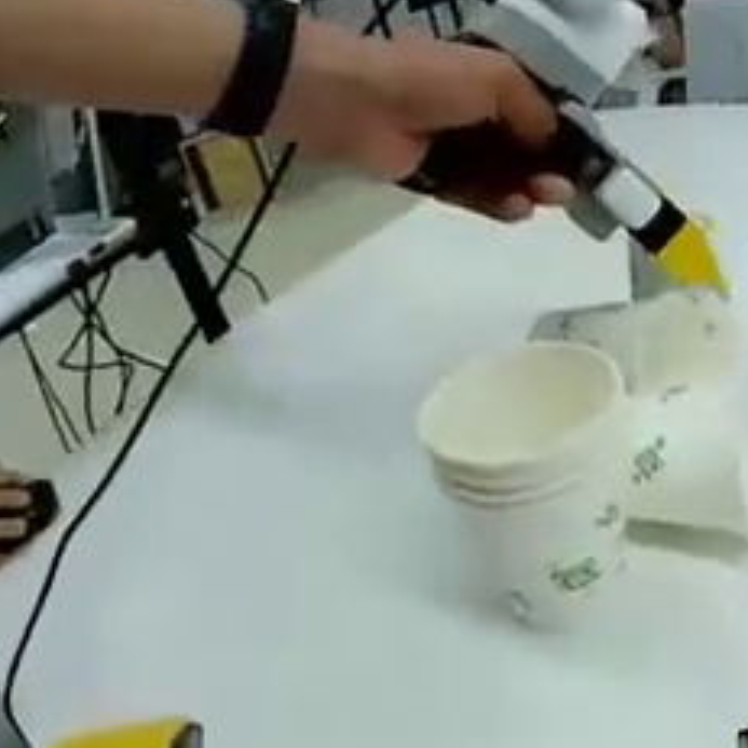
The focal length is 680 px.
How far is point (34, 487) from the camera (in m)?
0.460
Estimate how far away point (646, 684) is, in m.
0.243
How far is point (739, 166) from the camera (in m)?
0.728
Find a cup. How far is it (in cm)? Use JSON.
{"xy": [519, 432], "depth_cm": 26.6}
